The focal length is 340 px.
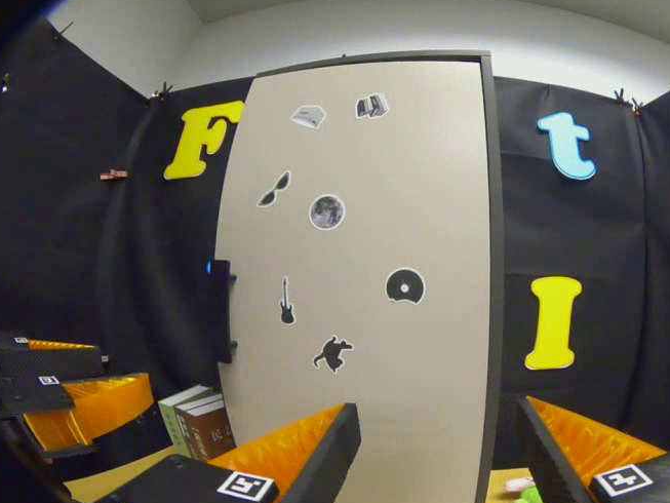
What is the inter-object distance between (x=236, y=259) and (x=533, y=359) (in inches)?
33.60

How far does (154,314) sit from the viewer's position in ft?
3.221

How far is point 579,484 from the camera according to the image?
1.97 inches

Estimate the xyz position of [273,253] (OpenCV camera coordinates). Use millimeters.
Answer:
(-82, 2, 431)

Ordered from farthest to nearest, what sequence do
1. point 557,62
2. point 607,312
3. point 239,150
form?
point 557,62, point 607,312, point 239,150

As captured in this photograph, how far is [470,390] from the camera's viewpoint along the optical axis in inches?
12.99

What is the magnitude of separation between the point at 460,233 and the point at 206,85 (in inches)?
48.41

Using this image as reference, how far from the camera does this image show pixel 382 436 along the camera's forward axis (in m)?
0.356

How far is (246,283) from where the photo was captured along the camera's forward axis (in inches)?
17.27

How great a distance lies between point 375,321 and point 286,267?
0.449 feet

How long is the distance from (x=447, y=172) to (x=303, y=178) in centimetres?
19.0

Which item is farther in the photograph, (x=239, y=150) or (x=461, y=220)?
(x=239, y=150)

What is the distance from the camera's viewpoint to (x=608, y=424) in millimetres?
681

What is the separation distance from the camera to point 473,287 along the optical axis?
0.344 metres

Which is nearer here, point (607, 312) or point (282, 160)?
point (282, 160)

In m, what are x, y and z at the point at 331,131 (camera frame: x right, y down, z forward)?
(-0.012, -0.186, 0.431)

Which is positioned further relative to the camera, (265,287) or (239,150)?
(239,150)

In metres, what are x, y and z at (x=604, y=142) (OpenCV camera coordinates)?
(0.894, -0.453, 0.788)

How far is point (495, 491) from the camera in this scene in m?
0.503

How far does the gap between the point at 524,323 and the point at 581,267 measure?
270mm

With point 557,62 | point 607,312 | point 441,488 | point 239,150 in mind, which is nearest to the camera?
point 441,488

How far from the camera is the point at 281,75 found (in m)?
0.490

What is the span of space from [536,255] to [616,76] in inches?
42.04
